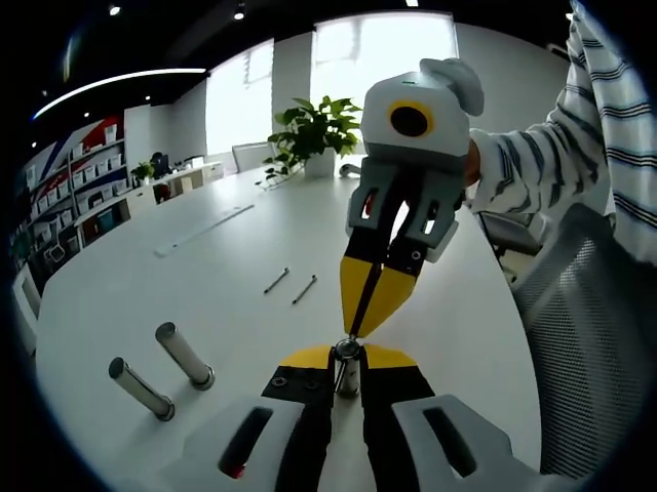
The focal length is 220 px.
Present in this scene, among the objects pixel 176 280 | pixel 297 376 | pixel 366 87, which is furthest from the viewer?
pixel 366 87

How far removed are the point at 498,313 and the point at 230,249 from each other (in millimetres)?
406

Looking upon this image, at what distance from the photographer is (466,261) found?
304 mm

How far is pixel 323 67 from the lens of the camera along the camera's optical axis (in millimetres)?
2028

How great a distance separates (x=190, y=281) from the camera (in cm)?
25.4

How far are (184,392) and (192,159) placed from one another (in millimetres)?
3953

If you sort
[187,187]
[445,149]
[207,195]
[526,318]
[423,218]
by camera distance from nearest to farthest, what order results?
1. [445,149]
2. [423,218]
3. [526,318]
4. [207,195]
5. [187,187]

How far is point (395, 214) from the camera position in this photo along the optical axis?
153 mm

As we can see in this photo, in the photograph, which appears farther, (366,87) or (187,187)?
(187,187)

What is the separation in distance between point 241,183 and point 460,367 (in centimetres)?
96.9

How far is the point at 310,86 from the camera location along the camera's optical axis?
2.156 metres

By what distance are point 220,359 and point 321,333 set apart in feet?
0.333

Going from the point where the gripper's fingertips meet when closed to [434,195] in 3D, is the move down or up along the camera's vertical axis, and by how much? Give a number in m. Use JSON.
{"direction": "up", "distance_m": 0.096}

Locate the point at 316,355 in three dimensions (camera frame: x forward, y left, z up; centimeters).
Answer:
(9.8, 1.4, -5.1)

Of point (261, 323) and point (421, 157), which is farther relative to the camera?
point (261, 323)

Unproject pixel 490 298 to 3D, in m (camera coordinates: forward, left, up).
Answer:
(0.228, -0.185, -0.061)

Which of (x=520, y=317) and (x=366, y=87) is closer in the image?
(x=520, y=317)

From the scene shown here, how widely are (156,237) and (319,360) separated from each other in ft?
1.797

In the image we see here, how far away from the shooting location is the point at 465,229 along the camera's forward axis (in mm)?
417

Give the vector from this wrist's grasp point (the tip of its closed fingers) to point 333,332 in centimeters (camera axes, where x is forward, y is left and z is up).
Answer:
(8.1, 1.4, -1.9)

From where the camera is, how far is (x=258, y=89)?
2469 millimetres

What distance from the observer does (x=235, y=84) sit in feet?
8.257

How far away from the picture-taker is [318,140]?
754 mm

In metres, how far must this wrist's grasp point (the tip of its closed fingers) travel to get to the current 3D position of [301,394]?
0.055

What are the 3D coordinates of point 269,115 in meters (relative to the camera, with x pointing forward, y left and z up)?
(2.624, 1.101, 2.001)

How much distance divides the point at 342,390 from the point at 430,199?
0.149 m

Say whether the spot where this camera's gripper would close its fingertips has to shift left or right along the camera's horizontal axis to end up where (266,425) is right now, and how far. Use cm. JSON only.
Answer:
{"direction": "left", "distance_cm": 2.5}
